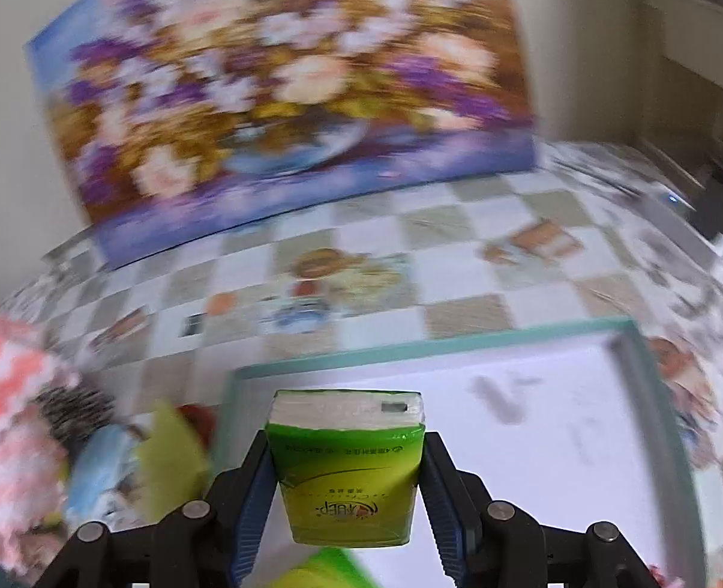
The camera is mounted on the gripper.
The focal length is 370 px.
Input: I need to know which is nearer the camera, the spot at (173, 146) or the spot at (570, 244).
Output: Pretty sure it's the spot at (570, 244).
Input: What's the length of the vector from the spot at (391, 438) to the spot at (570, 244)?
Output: Roughly 29.4 centimetres in a straight line.
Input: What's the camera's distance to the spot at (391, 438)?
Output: Approximately 9.5 centimetres.
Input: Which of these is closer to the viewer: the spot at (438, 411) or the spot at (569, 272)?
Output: The spot at (438, 411) is nearer.
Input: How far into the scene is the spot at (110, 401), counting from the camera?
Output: About 27.3 centimetres from the camera.
